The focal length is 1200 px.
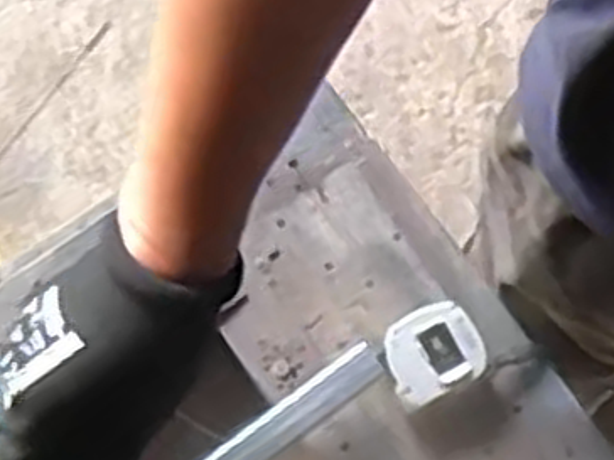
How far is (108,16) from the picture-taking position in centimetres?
156.1

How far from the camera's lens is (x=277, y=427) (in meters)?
0.641

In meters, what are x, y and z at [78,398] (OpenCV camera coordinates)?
(-0.100, 0.073, 0.526)

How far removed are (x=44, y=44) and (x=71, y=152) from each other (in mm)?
154

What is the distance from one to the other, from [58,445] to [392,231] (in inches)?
11.69

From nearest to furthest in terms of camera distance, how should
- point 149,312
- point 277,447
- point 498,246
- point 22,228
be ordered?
point 149,312, point 277,447, point 498,246, point 22,228

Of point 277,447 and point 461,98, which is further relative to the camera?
point 461,98

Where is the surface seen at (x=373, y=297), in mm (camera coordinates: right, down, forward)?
(41, 42, 743)

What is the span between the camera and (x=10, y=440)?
52.5 centimetres

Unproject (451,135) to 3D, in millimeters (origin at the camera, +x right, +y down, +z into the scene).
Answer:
(182, -119, 1510)

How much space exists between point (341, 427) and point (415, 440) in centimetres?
5.3

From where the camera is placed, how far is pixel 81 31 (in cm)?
155.5

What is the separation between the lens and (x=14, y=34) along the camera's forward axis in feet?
5.112

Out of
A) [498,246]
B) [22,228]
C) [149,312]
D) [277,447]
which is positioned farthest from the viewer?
[22,228]

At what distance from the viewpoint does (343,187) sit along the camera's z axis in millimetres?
770

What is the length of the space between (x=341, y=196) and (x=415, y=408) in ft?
0.497

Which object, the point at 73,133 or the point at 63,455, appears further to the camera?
the point at 73,133

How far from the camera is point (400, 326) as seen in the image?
0.707 metres

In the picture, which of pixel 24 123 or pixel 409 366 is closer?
pixel 409 366

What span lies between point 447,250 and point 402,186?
0.054 m

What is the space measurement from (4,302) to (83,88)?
2.848ft

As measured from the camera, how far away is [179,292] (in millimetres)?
521

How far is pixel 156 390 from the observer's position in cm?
54.8
